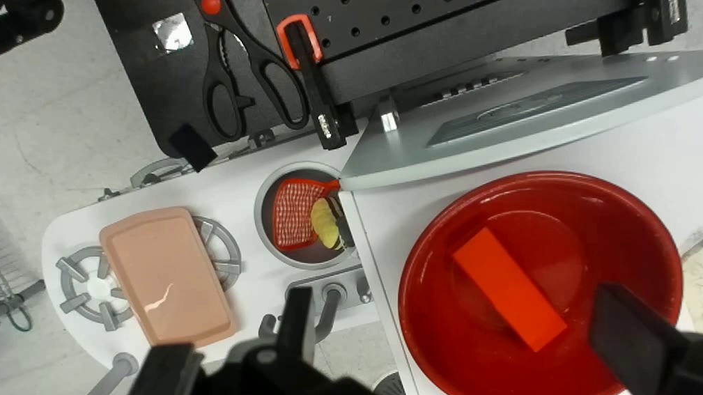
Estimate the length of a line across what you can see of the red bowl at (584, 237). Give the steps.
Actual size: about 15.7 cm
Opposite edges: (399, 293), (681, 293)
Size in the image = 681 - 399 = 282 px
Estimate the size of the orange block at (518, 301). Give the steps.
Actual size: about 8.7 cm
Opposite edges: (468, 241), (551, 339)
Size in the image = sqrt((551 - 468)^2 + (339 - 241)^2) = 128 px
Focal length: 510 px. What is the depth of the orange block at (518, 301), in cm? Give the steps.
Depth = focal length * actual size / size in the image = 510 * 8.7 / 128 = 34.7 cm
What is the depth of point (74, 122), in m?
1.207
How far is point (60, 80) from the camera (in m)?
1.173
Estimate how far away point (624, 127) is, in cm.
31.2
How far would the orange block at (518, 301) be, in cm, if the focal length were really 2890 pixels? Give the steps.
Depth = focal length * actual size / size in the image = 2890 * 8.7 / 128 = 196.4 cm
